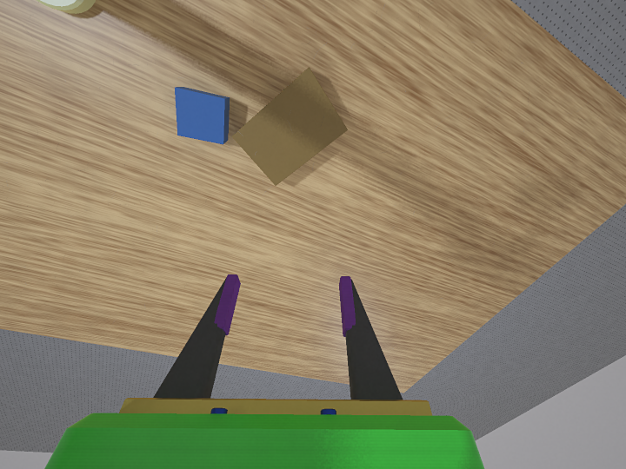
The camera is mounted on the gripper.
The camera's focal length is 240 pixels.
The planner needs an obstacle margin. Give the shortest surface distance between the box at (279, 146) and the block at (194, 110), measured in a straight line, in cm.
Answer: 1.2 cm.
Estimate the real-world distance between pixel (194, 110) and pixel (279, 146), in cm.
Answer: 12.7 cm.
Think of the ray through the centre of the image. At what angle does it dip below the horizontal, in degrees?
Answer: 58°.
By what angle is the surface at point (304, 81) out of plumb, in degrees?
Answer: 90°.
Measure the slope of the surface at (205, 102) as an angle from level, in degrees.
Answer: 0°.
